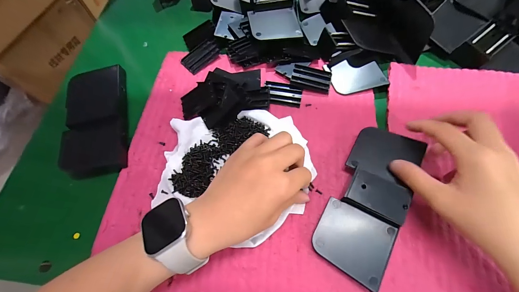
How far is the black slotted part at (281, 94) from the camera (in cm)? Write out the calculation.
Endpoints: (264, 85), (302, 92)
True size ≈ 5.2 cm
Size in the image = √((302 − 264)² + (92 − 85)²) = 39 px
Focal length ≈ 240 px
Depth = focal length × true size ÷ size in the image = 240 × 5.2 ÷ 39 = 32.0 cm
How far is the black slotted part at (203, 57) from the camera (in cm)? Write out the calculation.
Endpoints: (185, 68), (218, 44)
True size ≈ 6.2 cm
Size in the image = √((218 − 185)² + (68 − 44)²) = 41 px
Depth = focal length × true size ÷ size in the image = 240 × 6.2 ÷ 41 = 36.3 cm
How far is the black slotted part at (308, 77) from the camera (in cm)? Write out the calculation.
Endpoints: (292, 73), (330, 83)
True size ≈ 5.5 cm
Size in the image = √((330 − 292)² + (83 − 73)²) = 39 px
Depth = focal length × true size ÷ size in the image = 240 × 5.5 ÷ 39 = 33.8 cm
